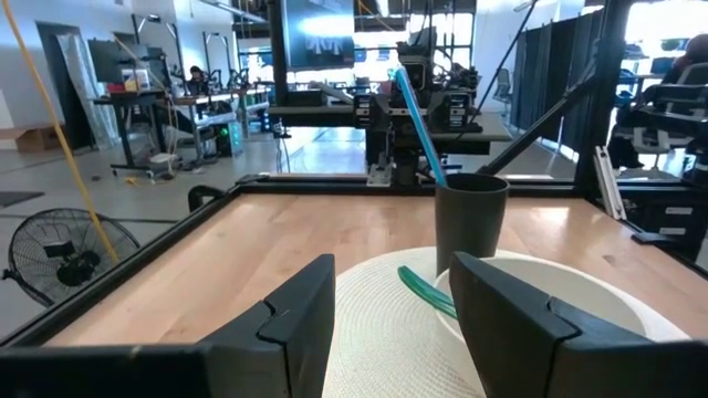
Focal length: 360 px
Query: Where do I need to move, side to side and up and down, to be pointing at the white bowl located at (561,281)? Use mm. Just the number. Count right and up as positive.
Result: (176, -123)
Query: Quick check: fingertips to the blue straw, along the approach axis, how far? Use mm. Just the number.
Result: 275
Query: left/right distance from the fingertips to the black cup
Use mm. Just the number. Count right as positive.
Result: 102
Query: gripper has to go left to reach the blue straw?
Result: No
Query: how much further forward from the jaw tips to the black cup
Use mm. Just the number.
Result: 238
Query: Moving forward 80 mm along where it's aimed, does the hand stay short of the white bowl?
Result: Yes
